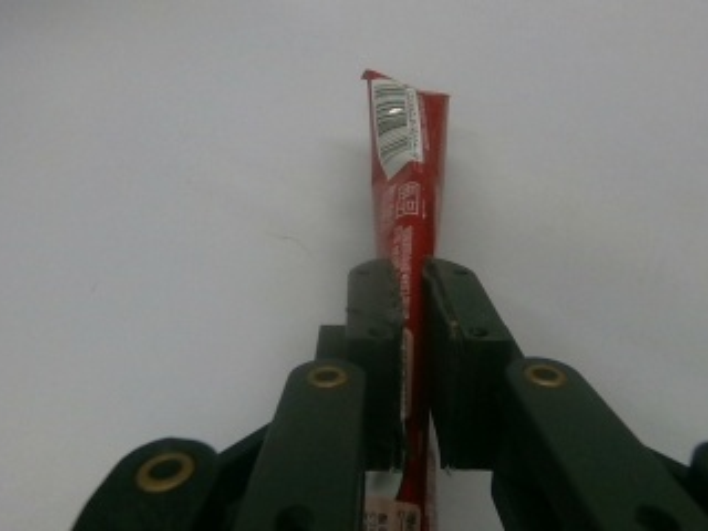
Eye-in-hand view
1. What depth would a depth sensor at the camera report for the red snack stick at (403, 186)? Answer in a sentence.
As far as I can tell, the red snack stick at (403, 186) is 4.1 in from the camera.
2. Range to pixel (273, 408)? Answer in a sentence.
Measured from the camera, pixel (273, 408) is 4.6 in away.
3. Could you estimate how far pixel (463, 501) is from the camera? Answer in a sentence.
From the lens, pixel (463, 501) is about 3.9 in away.
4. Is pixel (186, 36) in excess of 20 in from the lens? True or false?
False.
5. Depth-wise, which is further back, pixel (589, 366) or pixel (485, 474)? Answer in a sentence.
Of the pair pixel (589, 366) and pixel (485, 474), the one farther out is pixel (589, 366).
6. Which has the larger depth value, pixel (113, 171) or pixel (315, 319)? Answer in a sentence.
Comparing pixel (315, 319) and pixel (113, 171), the more distant object is pixel (113, 171).
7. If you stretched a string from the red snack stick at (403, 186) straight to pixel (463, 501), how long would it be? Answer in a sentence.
Going straight from the red snack stick at (403, 186) to pixel (463, 501) covers 2.6 in.
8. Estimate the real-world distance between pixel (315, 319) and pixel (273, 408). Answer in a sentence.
The distance separating pixel (315, 319) and pixel (273, 408) is roughly 1.0 in.
